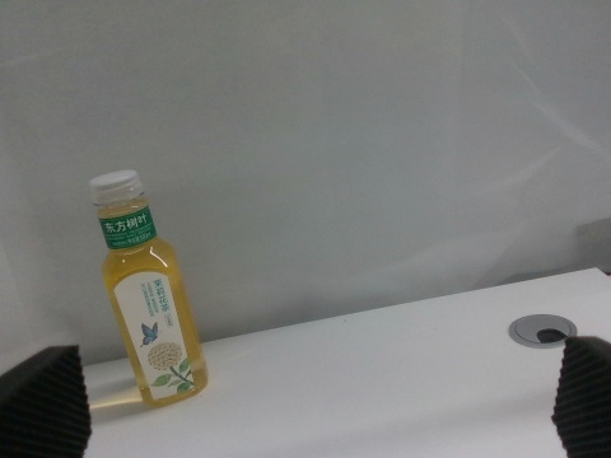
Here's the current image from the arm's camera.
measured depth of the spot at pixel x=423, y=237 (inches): 24.9
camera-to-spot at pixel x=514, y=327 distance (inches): 21.4
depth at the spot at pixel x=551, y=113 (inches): 23.8
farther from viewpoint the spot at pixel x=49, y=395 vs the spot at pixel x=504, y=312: spot at pixel x=504, y=312
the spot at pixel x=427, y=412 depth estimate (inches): 17.9
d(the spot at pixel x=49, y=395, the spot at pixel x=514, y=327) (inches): 19.9
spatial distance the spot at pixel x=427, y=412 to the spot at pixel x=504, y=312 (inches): 6.7
